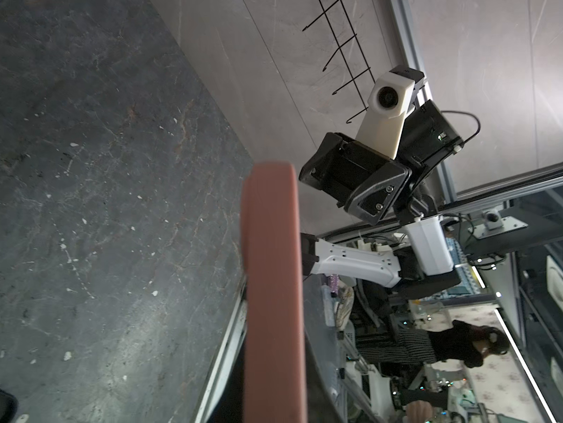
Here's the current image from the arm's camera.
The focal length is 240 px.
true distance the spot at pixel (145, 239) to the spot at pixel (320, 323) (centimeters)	60.4
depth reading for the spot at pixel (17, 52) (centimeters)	28.7
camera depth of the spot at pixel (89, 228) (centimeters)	30.6
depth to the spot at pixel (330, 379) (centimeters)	73.6
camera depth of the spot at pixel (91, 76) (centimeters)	36.1
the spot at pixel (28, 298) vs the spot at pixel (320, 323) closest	spot at pixel (28, 298)
